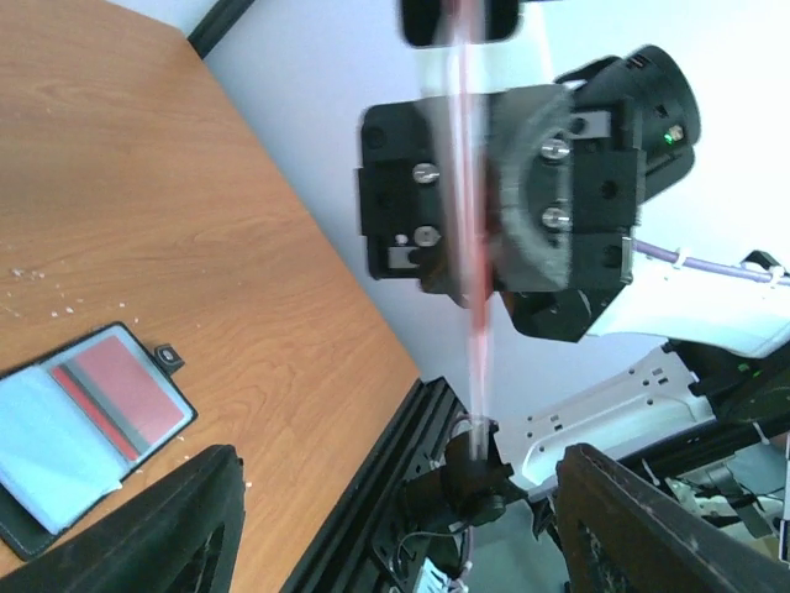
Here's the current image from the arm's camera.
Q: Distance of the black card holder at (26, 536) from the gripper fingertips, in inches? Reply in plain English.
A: From the end effector fingertips to the black card holder at (26, 536) it is 11.6 inches.
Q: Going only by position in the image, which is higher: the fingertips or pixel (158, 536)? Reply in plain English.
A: The fingertips are higher in the image.
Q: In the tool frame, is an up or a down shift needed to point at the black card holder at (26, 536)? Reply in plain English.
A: In the end effector's frame, pointing straight at the black card holder at (26, 536) requires the gripper to move down.
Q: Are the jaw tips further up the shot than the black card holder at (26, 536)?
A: Yes.
